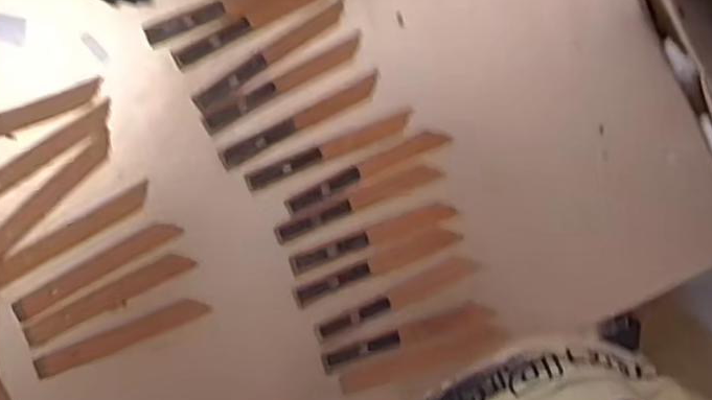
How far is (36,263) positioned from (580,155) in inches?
15.63

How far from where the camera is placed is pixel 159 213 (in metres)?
0.499

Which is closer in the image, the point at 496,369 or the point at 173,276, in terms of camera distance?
the point at 496,369

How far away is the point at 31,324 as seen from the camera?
19.25 inches

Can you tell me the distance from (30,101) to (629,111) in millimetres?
426

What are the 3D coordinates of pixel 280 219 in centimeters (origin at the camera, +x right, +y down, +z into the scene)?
(-5.3, 1.4, 50.0)

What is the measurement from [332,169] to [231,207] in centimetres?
7.6

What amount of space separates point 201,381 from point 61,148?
0.624 feet

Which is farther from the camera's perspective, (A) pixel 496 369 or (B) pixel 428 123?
(B) pixel 428 123

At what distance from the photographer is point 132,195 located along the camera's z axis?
49.7 centimetres

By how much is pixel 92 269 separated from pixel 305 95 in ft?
0.635

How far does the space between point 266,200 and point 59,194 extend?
0.144 m

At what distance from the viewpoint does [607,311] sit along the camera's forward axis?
0.520 meters

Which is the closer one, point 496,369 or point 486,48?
point 496,369

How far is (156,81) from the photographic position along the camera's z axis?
489 mm

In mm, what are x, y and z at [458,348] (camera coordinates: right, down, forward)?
(73, 105, 510)

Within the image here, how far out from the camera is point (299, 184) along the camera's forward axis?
50.2 centimetres

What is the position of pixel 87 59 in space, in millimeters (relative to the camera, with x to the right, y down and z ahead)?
(-186, -98, 485)

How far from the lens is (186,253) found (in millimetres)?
501

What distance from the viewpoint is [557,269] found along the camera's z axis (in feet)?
1.705

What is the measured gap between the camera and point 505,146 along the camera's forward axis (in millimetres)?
520
